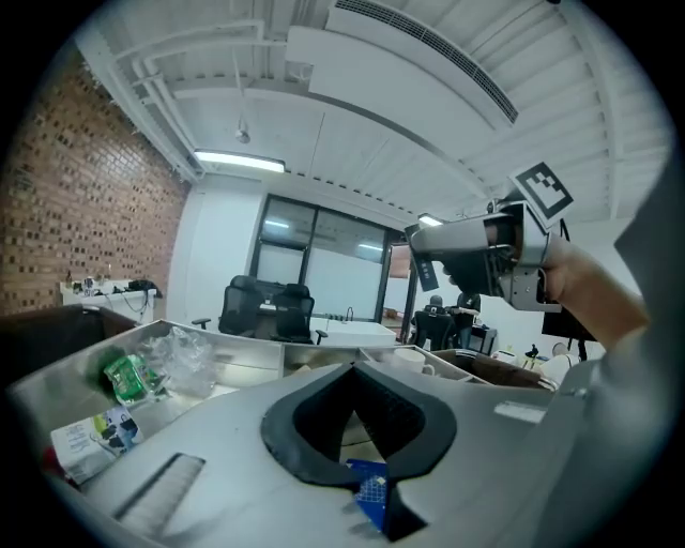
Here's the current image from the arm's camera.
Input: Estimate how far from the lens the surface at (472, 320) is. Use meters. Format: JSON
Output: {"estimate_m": 2.33}
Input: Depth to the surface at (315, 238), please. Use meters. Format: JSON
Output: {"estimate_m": 2.93}
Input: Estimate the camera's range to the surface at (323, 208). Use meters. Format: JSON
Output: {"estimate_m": 2.97}
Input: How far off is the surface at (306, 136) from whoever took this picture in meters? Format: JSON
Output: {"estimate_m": 1.56}
